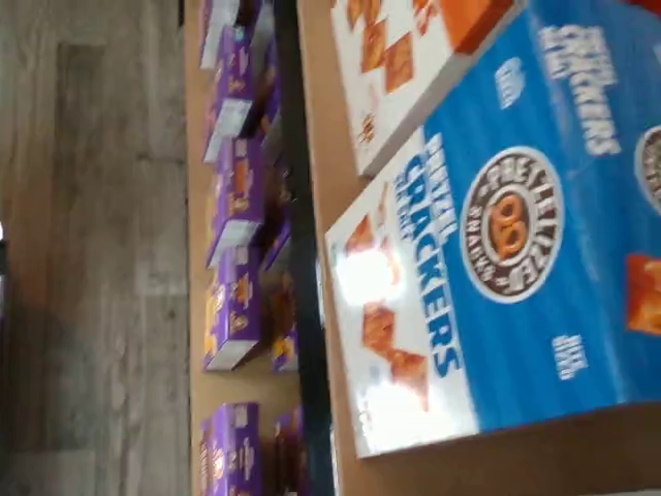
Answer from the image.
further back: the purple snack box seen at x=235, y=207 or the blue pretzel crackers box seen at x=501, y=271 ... The purple snack box
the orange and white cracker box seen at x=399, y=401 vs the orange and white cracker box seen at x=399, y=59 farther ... The orange and white cracker box seen at x=399, y=59
